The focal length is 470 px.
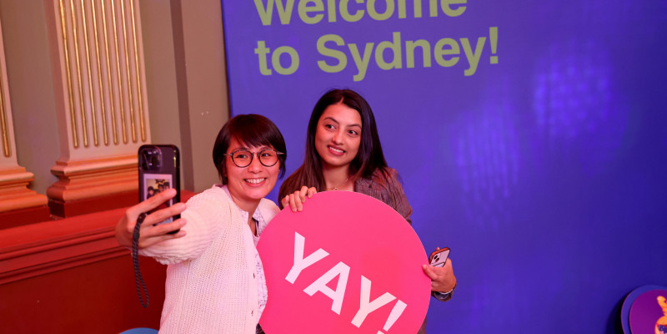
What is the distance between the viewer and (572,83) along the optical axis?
8.36 feet

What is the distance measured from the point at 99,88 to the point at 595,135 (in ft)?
8.19

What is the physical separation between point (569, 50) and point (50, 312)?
2.66 meters

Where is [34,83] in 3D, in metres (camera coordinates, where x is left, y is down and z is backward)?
(1.22, -0.34, -1.92)

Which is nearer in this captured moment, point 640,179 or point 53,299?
point 53,299

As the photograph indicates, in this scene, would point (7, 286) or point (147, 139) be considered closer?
point (7, 286)

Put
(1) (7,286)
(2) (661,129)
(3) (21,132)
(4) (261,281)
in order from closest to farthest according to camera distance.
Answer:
1. (4) (261,281)
2. (1) (7,286)
3. (3) (21,132)
4. (2) (661,129)

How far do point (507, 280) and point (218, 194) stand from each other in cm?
203

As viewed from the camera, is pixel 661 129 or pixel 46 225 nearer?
pixel 46 225

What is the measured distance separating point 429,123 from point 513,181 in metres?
0.57

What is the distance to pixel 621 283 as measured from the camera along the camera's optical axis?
8.94ft

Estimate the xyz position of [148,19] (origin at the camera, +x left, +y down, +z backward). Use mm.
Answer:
(872, -695, -2232)

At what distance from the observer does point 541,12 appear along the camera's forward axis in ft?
8.14

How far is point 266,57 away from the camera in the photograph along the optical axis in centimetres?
228

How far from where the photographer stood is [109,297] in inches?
71.7

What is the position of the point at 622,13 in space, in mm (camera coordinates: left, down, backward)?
(-1549, -820, -2535)

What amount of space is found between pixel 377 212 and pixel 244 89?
118 cm

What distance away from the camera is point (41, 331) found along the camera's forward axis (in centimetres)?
167

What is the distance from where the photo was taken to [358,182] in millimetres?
1604

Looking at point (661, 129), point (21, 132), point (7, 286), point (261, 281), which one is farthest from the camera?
point (661, 129)

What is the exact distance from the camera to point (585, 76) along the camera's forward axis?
255 centimetres

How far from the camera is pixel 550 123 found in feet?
8.37

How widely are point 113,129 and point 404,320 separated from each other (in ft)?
4.84
